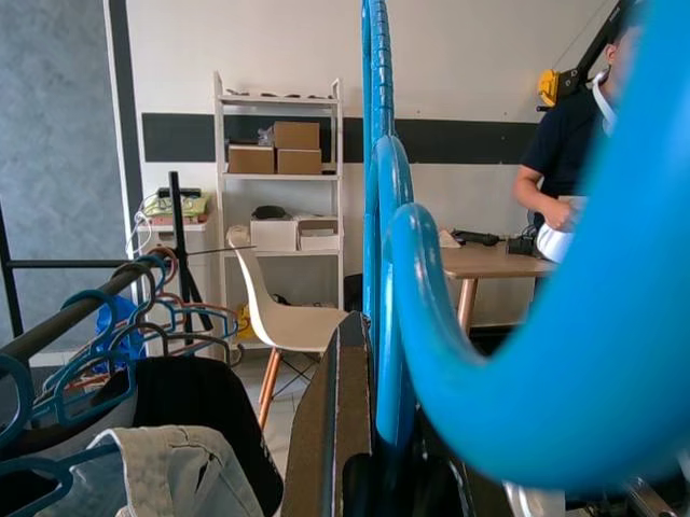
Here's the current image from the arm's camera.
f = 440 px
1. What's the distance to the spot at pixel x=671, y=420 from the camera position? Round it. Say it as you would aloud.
Five centimetres.
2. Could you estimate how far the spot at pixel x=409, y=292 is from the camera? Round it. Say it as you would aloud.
Six centimetres.
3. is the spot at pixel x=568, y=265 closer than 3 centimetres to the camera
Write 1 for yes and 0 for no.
0
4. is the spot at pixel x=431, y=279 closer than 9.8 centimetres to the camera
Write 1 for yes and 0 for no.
1
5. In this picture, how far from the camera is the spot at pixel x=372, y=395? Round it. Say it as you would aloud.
Seven centimetres.
